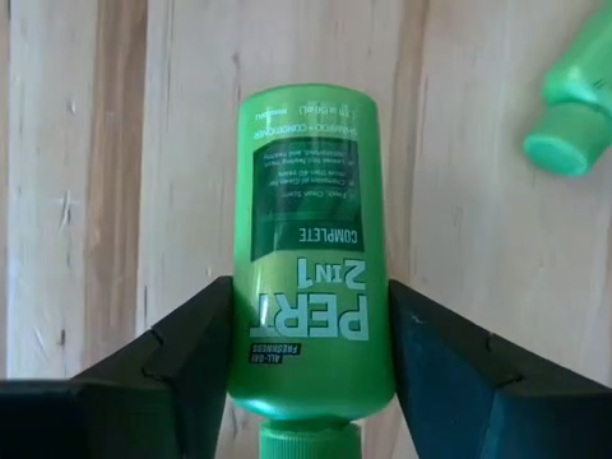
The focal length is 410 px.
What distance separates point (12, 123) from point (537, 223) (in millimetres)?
195

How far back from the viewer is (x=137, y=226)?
0.457 ft

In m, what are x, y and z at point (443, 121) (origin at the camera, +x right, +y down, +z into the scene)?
(0.050, -0.040, 0.158)

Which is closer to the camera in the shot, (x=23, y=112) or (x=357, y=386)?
(x=357, y=386)

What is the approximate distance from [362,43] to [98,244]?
0.384 ft

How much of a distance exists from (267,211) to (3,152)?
102mm

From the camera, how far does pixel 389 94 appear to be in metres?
0.153

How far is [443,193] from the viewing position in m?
0.160

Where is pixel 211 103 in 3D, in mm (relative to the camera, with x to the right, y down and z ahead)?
(-33, -44, 141)

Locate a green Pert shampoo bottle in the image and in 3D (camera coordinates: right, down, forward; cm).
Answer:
(304, 260), at (-0.1, 0.7, 8.9)

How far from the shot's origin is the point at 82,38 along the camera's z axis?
0.132 m

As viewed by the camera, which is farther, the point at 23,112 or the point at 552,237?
the point at 552,237

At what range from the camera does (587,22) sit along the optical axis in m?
0.153

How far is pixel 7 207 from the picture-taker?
13.0cm

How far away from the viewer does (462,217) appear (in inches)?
6.39

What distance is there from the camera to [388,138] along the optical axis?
15.5 centimetres

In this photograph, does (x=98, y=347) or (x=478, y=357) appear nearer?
(x=478, y=357)

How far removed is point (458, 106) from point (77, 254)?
148 mm
